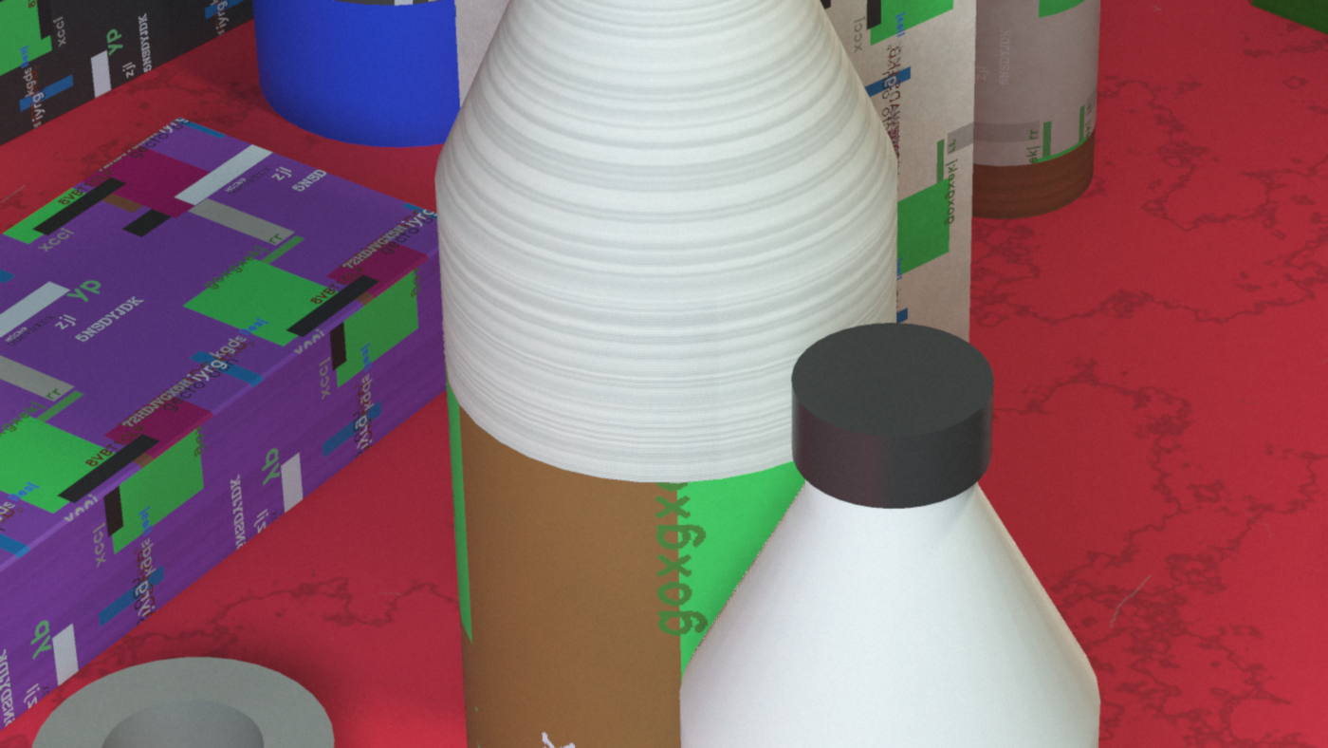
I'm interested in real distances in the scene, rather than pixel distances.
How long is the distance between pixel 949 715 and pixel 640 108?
10.7 cm

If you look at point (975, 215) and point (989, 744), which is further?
point (975, 215)

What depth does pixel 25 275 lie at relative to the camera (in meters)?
0.987

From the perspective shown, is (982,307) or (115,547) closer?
(115,547)

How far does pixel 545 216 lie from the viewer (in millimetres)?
708

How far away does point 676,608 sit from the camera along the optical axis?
0.739 meters

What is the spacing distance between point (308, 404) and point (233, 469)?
0.025m

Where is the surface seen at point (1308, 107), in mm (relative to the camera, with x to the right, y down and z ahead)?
(159, -66, 1109)

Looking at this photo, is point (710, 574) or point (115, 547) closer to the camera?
point (710, 574)

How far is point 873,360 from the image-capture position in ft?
2.196

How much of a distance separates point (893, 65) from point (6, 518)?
0.682 ft

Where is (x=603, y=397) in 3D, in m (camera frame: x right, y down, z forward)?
(-0.010, 0.004, 0.717)

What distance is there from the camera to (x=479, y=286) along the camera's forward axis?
2.368ft

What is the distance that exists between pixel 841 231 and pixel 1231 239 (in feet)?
1.185

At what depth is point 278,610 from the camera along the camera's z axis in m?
0.947

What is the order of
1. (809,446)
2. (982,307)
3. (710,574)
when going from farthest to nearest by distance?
(982,307)
(710,574)
(809,446)

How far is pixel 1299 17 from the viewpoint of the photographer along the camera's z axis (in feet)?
3.748

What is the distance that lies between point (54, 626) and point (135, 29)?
0.815 ft

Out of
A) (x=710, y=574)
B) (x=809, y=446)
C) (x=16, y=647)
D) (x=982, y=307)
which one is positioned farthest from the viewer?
(x=982, y=307)

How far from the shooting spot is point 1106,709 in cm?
91.4

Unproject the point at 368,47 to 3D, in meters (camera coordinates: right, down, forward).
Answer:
(-0.072, -0.079, 1.087)

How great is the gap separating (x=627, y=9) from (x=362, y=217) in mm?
314

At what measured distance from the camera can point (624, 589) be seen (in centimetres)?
73.8
